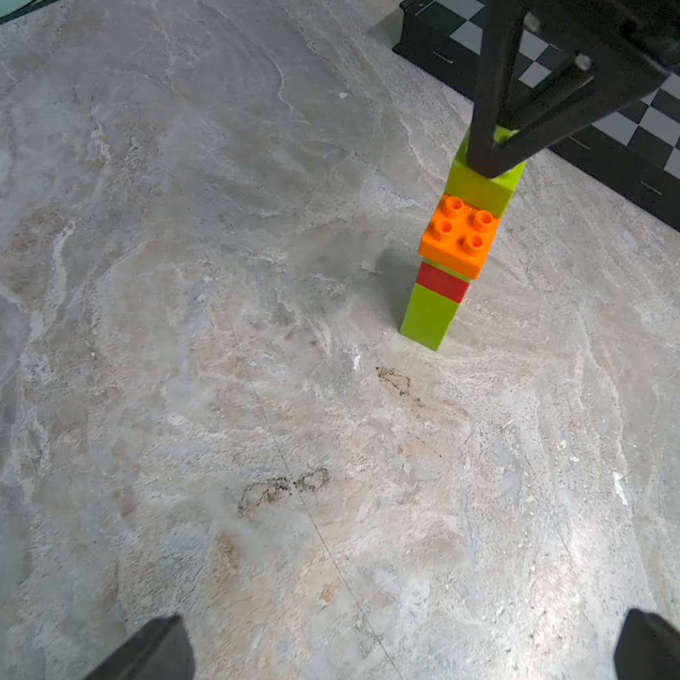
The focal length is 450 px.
What is the two-direction offset between the gripper axis and the small lime green lego brick at pixel (487, 194) (cm)? Positive means right and down. -> 4.5, -6.2
if the hand moves 8 cm straight ahead, does it still fall short of the small lime green lego brick at pixel (487, 194) -> Yep
